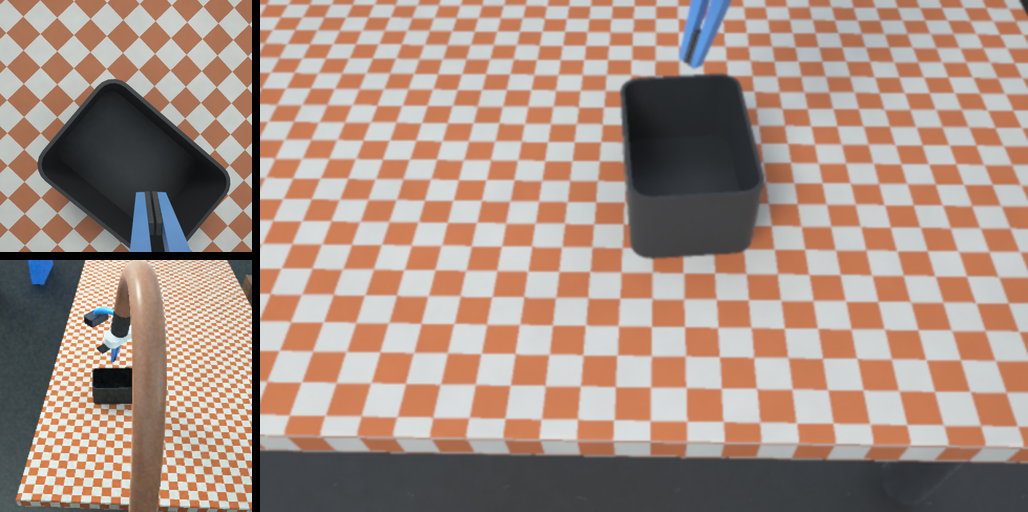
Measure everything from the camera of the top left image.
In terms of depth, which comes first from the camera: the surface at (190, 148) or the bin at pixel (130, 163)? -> The surface at (190, 148) is the nearer one.
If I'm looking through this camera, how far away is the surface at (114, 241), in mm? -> Around 243mm.
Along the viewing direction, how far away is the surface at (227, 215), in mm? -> About 251mm from the camera.
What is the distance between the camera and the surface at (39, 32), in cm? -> 22.8cm from the camera.
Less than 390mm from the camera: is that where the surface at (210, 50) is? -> Yep.
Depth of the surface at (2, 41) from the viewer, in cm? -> Looks like 22.6cm.
